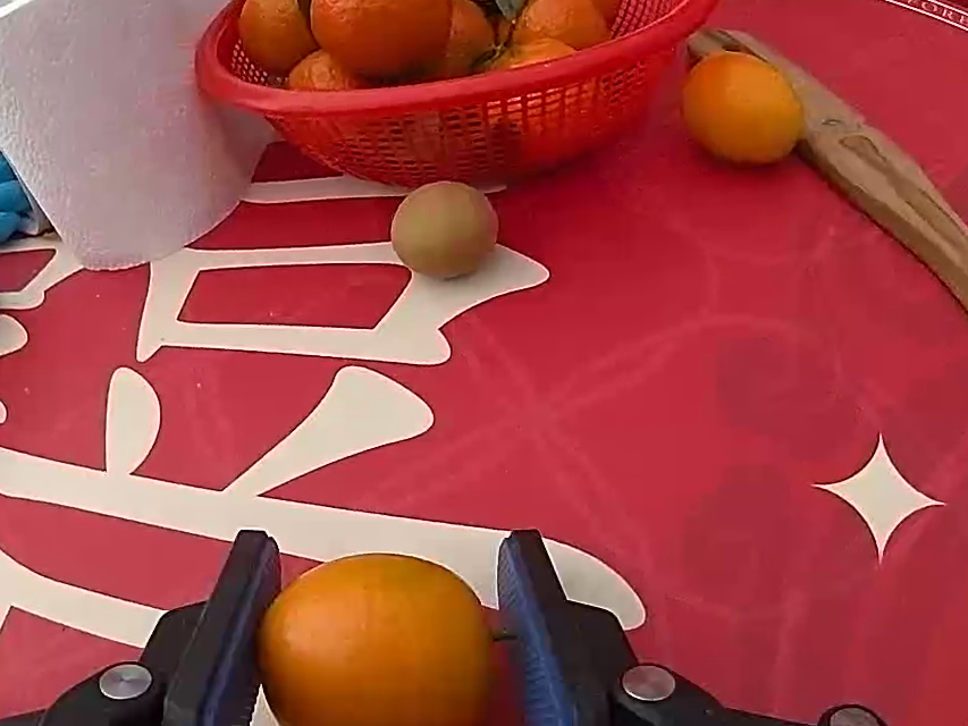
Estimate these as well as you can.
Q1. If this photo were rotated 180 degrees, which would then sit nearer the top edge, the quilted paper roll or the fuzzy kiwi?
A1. the fuzzy kiwi

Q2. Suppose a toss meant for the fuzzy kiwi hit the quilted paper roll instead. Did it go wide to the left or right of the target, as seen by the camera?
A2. left

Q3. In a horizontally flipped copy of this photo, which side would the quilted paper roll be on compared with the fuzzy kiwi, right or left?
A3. right

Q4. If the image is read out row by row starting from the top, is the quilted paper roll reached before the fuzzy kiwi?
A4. yes

